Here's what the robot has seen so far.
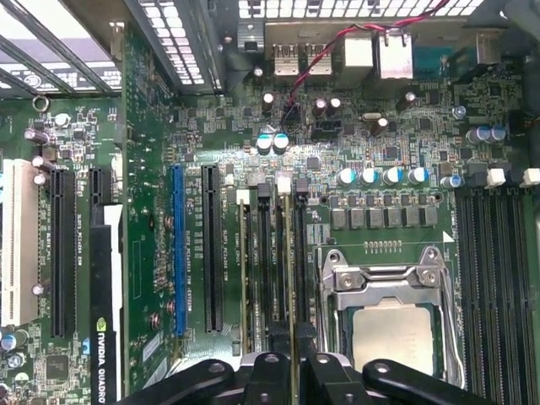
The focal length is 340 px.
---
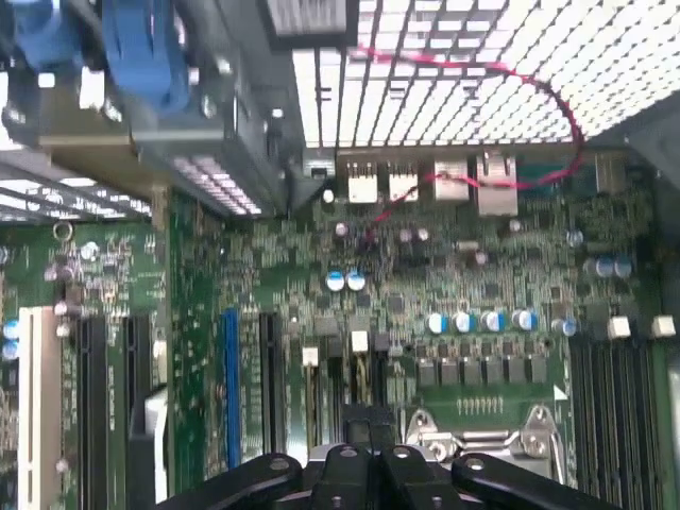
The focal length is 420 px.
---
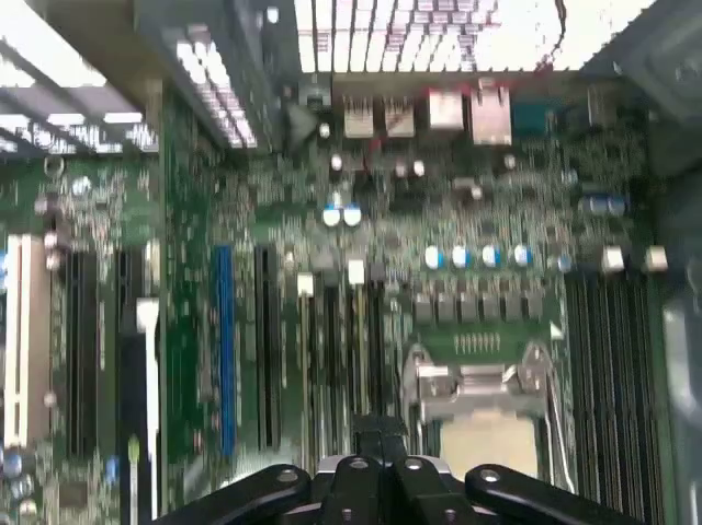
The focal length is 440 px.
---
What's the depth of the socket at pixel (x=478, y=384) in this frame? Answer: About 19 cm.
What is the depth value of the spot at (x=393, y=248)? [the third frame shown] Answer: The depth is 20 cm.
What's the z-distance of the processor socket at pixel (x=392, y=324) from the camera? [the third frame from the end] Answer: Maybe 18 cm.
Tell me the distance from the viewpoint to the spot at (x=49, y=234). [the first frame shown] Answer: The depth is 18 cm.
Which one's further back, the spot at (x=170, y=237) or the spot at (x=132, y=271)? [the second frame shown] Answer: I think the spot at (x=132, y=271).
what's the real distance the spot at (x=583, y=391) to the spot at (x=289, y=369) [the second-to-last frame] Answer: ~14 cm
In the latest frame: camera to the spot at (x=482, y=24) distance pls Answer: The camera is 14 cm from the spot at (x=482, y=24).
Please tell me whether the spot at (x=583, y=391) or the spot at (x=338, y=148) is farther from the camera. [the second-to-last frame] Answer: The spot at (x=583, y=391), by depth.
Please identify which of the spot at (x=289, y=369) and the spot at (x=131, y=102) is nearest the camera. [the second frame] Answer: The spot at (x=131, y=102), I think.
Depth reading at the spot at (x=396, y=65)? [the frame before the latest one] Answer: Somewhere near 10 cm.
